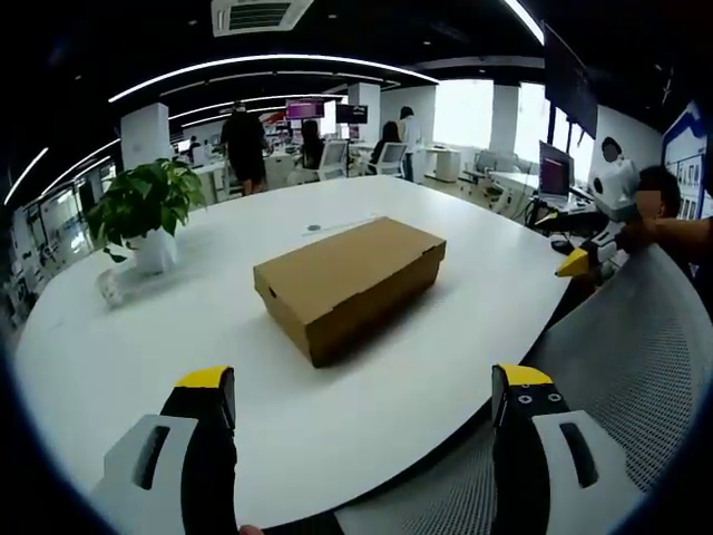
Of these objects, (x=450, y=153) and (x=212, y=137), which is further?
(x=212, y=137)

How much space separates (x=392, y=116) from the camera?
609.2 cm

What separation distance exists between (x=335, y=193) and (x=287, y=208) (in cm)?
25.3

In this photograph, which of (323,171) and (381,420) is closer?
(381,420)

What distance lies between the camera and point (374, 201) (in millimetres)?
899

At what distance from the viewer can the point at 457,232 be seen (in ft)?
2.208

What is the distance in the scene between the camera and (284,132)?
201.00 inches

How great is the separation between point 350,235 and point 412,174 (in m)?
3.889

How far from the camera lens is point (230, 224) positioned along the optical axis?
72.3 cm

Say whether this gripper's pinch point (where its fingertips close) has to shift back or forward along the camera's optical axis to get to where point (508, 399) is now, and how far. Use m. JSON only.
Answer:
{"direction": "back", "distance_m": 0.056}

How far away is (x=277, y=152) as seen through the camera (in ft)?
10.988

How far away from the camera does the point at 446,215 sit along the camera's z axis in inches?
31.06

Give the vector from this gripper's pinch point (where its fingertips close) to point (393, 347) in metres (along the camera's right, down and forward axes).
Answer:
(0.045, 0.068, 0.205)

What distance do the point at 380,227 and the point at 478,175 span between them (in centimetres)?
466.6

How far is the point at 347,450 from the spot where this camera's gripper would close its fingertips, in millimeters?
171

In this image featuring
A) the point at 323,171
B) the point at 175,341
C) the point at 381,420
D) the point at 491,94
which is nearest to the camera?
the point at 381,420

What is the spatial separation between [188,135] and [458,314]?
7373mm

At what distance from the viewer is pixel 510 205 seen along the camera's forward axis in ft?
8.170

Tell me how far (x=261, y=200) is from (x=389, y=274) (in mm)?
867

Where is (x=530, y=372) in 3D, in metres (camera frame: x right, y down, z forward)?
(0.080, 0.051, 0.084)

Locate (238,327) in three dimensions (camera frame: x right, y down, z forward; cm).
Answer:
(-21.2, 10.3, 34.8)

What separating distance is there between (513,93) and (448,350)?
5633mm

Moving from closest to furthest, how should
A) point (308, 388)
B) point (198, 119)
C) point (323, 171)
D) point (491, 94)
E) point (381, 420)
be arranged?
point (381, 420) → point (308, 388) → point (323, 171) → point (491, 94) → point (198, 119)

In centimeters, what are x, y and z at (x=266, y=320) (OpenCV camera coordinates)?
(-16.4, 9.2, 36.5)

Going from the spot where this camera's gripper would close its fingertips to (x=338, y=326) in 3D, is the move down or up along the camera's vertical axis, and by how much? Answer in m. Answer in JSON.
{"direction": "down", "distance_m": 0.024}

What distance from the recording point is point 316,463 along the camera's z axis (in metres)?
0.184

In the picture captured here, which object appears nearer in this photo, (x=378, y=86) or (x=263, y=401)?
(x=263, y=401)
